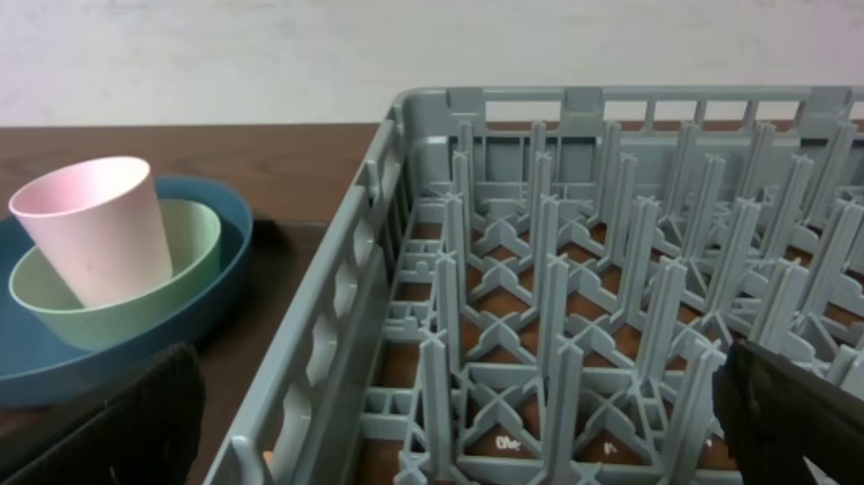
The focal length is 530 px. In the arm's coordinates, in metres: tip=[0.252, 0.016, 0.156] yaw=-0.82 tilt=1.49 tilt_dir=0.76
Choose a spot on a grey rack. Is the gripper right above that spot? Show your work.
Grey rack: at (712, 206)
Where the gripper would land: below the image
Offset right in the image ≈ 0.165 m
Offset up in the image ≈ 0.238 m
Image right, in the arm's axes = (cos(yaw), sin(yaw)) = (cos(-0.82), sin(-0.82)) = (0.682, -0.731)
Image up, in the arm's axes = (-sin(yaw), cos(yaw)) = (0.731, 0.682)
Move = offset right × image right + offset up × image up = 0.165 × (0.682, -0.731) + 0.238 × (0.731, 0.682) = (0.287, 0.042) m
New position = tip + move = (0.252, 0.016) + (0.287, 0.042) = (0.539, 0.058) m
Distance to move = √(0.287² + 0.042²) = 0.290 m
Lined up (within 0.02 m)? 0.290 ≥ 0.02, so no
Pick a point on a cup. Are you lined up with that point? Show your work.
Cup: at (88, 212)
Where the gripper would land: below the image
Offset right in the image ≈ -0.210 m
Offset up in the image ≈ 0.182 m
Image right, in the arm's axes = (cos(yaw), sin(yaw)) = (cos(-0.82), sin(-0.82)) = (0.682, -0.731)
Image up, in the arm's axes = (-sin(yaw), cos(yaw)) = (0.731, 0.682)
Move = offset right × image right + offset up × image up = -0.210 × (0.682, -0.731) + 0.182 × (0.731, 0.682) = (-0.010, 0.278) m
New position = tip + move = (0.252, 0.016) + (-0.010, 0.278) = (0.242, 0.294) m
Distance to move = √((-0.010)² + 0.278²) = 0.278 m
Lined up (within 0.02 m)? 0.278 ≥ 0.02, so no
